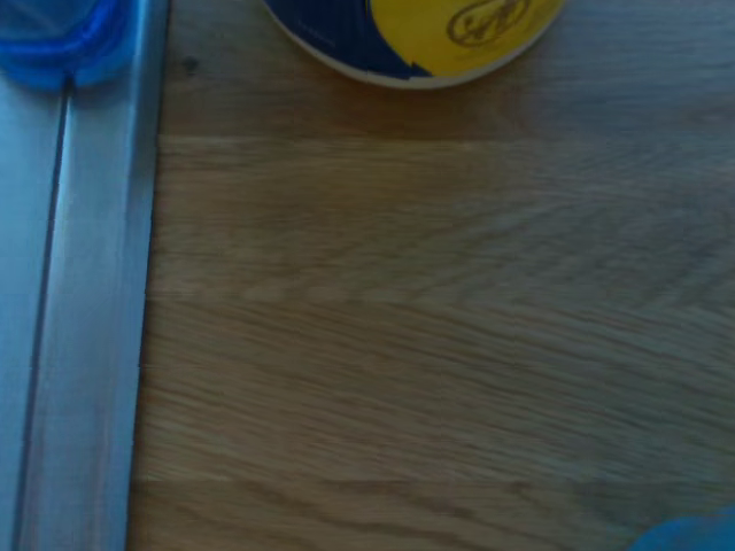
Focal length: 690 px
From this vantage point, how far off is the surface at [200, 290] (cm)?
approx. 19.5 centimetres
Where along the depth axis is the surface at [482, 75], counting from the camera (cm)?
approx. 19.8 centimetres
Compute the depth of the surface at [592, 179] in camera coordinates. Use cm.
approx. 20.5 centimetres
